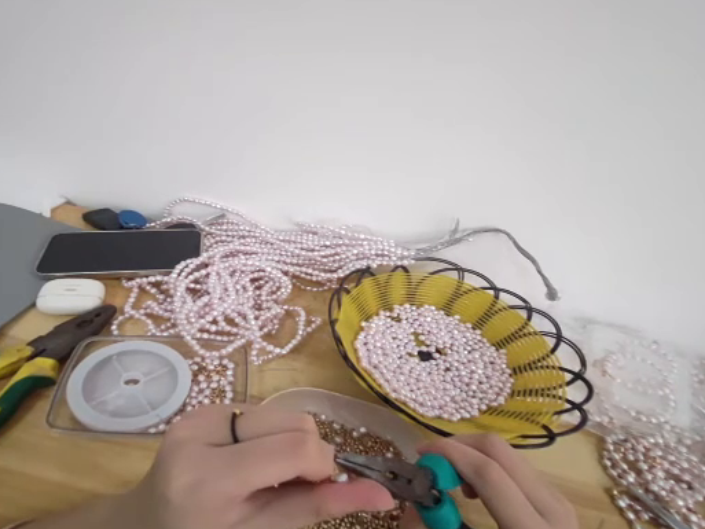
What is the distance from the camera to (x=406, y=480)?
203mm

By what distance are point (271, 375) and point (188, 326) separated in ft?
0.284

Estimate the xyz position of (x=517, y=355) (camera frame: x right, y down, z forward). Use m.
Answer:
(0.144, 0.106, 0.415)

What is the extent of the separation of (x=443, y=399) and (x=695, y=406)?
26.2cm

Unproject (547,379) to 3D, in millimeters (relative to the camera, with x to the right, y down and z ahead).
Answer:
(159, 126, 393)

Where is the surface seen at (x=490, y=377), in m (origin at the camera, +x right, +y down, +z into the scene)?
(0.115, 0.126, 0.395)

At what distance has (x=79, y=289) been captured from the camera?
0.340 m

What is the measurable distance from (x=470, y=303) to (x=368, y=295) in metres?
0.108

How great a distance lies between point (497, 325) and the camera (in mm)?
437

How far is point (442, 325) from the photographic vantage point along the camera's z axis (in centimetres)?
43.3

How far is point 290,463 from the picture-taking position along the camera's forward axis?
0.534ft

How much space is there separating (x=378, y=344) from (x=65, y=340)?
0.253 m

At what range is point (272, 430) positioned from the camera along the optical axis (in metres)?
0.178

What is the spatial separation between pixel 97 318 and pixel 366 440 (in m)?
0.243

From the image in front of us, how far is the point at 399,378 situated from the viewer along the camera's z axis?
0.360m

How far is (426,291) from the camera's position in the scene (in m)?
0.453

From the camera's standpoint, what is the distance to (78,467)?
0.265 m
